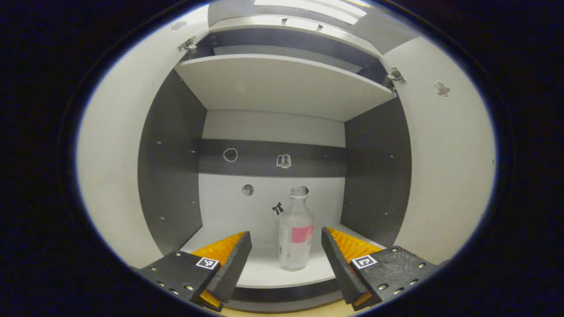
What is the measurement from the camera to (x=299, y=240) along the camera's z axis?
0.670 feet

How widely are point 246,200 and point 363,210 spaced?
36.8cm

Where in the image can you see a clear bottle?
(295, 231)

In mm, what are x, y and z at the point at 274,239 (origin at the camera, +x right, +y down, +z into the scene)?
(-24, 268, 362)

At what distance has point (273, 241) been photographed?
0.348 m

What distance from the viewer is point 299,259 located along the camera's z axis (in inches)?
8.12

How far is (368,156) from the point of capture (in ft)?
1.214

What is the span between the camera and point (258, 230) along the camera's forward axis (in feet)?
1.368

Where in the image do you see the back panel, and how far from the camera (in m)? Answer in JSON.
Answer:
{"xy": [264, 154], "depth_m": 0.423}

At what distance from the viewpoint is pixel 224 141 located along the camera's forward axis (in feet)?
1.322

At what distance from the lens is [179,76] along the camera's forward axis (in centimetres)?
19.2

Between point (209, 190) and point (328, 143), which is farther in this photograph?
point (328, 143)

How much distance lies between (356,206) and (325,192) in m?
0.124

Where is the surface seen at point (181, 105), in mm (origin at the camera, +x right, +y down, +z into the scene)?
(-235, -146, 240)

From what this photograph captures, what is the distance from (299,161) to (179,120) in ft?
1.201

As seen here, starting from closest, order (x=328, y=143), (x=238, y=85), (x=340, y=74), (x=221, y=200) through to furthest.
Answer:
(x=340, y=74), (x=238, y=85), (x=221, y=200), (x=328, y=143)

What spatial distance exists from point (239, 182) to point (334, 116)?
409mm

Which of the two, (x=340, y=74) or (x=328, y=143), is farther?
(x=328, y=143)

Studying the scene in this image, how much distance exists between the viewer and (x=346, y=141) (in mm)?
484
